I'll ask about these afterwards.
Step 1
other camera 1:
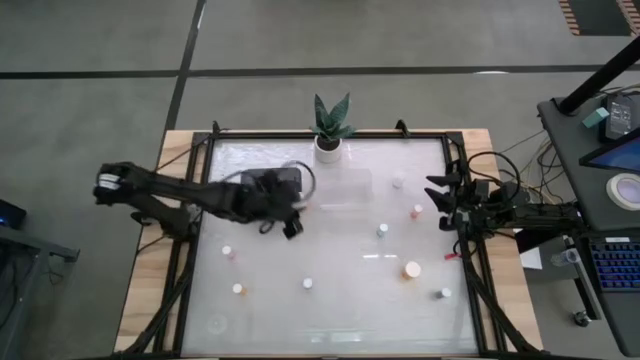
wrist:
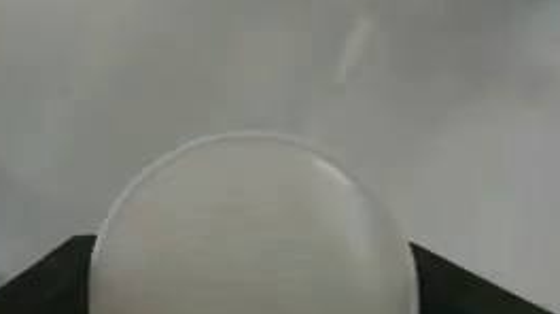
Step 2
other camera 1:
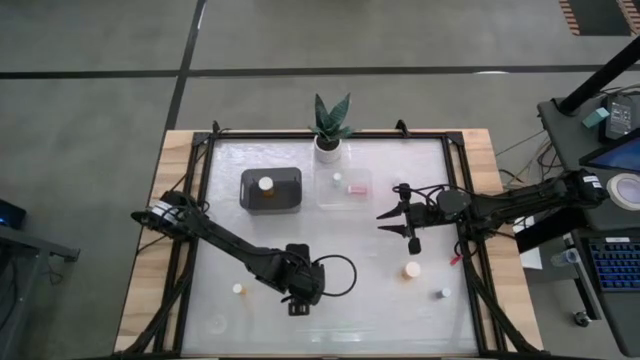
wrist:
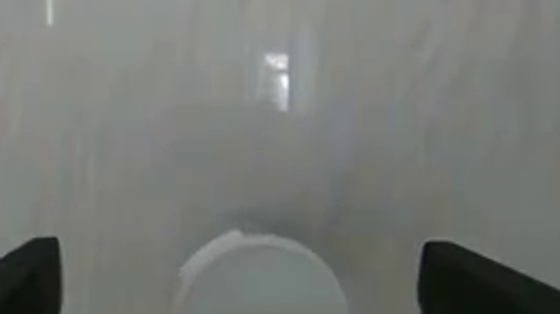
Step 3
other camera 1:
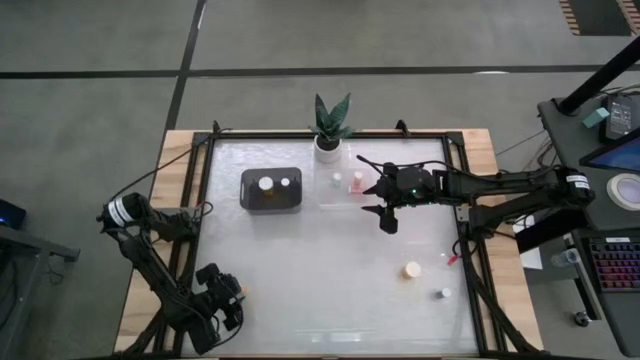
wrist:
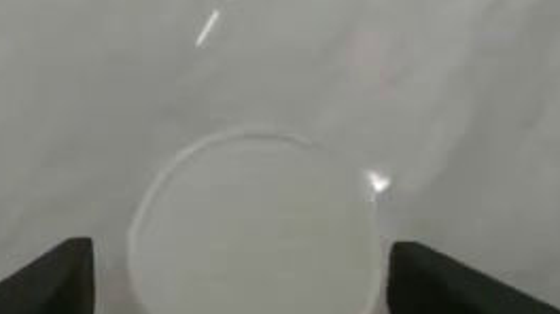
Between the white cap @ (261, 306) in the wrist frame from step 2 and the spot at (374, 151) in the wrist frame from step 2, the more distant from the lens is the spot at (374, 151) in the wrist frame from step 2.
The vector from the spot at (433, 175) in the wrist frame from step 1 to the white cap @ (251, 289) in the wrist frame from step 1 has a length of 23.3 centimeters.
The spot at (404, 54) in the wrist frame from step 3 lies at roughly 13.7 centimeters from the camera.
